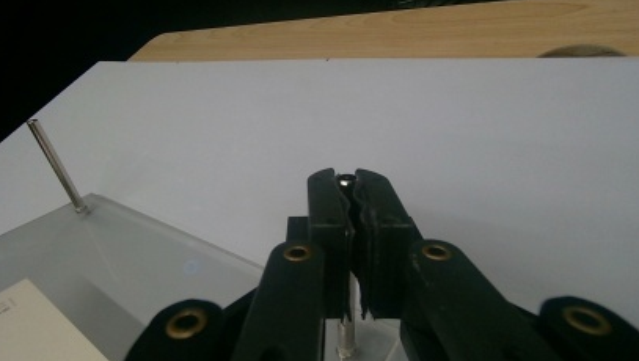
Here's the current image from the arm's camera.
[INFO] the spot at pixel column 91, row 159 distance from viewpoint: 0.30 meters
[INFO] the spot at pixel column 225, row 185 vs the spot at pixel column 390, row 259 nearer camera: The spot at pixel column 390, row 259
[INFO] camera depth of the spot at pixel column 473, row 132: 0.17 meters
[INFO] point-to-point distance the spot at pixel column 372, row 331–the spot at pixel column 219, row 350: 0.07 meters
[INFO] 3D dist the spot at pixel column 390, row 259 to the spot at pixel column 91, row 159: 0.31 meters
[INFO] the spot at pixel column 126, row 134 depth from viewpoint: 0.30 meters
